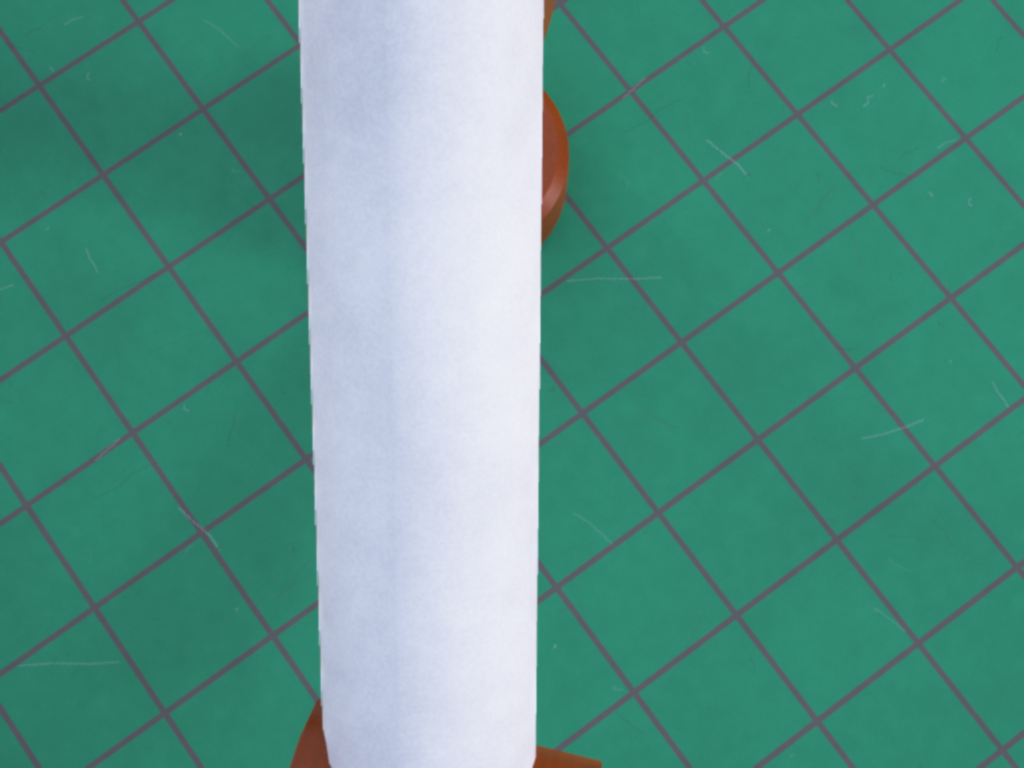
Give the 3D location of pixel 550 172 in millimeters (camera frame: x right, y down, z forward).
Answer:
(14, -77, 608)

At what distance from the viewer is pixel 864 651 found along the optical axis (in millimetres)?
599

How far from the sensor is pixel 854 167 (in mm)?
645

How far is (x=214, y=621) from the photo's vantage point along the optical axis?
0.60 m

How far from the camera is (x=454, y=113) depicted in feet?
0.98

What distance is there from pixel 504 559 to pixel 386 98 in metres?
0.10

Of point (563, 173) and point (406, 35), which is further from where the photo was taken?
point (563, 173)

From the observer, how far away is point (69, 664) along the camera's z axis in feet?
1.97

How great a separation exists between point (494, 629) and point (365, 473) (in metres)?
0.04

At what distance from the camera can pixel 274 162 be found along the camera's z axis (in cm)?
64.7

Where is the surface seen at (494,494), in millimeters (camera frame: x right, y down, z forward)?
(-3, 22, 326)

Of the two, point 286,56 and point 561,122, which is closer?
point 561,122

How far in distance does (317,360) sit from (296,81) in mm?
352

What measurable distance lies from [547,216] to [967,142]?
0.17 meters

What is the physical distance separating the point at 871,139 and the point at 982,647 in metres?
0.20

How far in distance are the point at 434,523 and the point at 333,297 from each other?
4.8 centimetres

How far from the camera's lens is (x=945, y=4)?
66.2 cm

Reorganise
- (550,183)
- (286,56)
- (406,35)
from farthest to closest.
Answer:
(286,56), (550,183), (406,35)

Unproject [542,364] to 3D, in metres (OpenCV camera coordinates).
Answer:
(0.011, -0.007, 0.626)

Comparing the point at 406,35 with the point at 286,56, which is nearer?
the point at 406,35

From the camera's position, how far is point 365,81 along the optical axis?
0.30 meters

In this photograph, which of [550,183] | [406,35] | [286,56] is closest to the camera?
[406,35]

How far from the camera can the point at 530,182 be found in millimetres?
316
